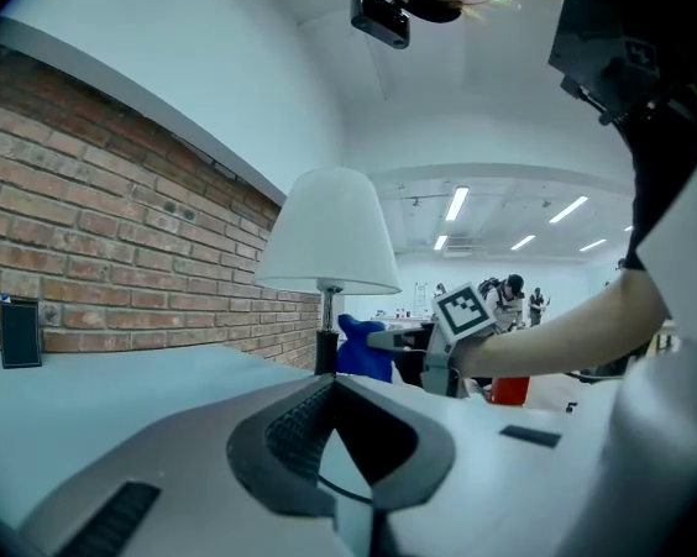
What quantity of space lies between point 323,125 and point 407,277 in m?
4.93

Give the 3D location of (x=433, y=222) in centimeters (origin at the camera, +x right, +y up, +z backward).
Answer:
(211.1, 137.9, -437.7)

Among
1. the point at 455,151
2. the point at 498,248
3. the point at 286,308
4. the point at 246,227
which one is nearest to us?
the point at 246,227

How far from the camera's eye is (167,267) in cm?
42.5

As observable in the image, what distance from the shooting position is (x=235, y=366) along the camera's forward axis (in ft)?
1.34

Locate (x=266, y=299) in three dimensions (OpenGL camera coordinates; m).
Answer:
(-0.409, -0.105, -0.872)

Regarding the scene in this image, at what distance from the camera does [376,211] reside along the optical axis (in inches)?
9.75

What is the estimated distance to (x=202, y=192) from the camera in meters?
0.53

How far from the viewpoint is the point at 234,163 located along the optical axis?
56.0 centimetres

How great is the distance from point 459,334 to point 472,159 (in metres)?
1.87

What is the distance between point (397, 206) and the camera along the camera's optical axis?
384.0cm

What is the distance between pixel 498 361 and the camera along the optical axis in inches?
7.59

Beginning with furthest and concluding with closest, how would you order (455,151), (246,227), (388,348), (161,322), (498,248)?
1. (498,248)
2. (455,151)
3. (246,227)
4. (161,322)
5. (388,348)

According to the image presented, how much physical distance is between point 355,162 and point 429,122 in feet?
2.86

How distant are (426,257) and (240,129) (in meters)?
5.83

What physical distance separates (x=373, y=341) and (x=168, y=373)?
17.49 inches

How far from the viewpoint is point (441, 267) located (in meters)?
5.49

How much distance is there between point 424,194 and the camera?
3360 millimetres

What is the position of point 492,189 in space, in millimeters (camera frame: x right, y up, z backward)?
(2724, 1664, -2887)

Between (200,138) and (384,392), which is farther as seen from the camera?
(200,138)

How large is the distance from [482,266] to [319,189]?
21.420ft

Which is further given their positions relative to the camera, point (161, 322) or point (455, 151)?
point (455, 151)

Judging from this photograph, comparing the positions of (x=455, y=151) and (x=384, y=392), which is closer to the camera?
(x=384, y=392)
